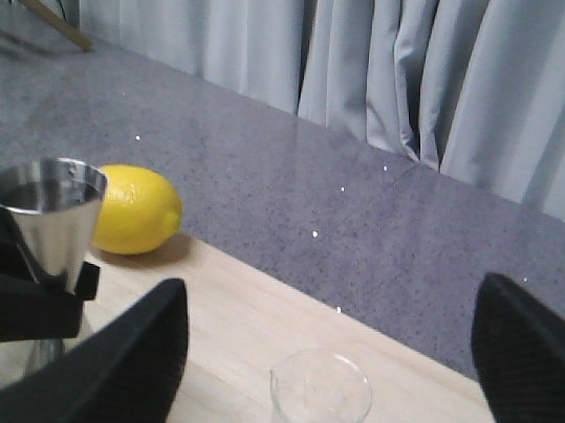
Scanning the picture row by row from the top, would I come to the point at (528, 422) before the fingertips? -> No.
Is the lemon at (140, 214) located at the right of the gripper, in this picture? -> No.
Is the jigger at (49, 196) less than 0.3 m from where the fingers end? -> Yes.
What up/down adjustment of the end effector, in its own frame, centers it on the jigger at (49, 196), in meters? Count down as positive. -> 0.023
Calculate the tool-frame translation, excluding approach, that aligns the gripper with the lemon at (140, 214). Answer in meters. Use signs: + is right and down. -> -0.138, 0.085
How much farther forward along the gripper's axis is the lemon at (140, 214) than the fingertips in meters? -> 0.235
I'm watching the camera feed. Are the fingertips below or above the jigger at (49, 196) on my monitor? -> Below.
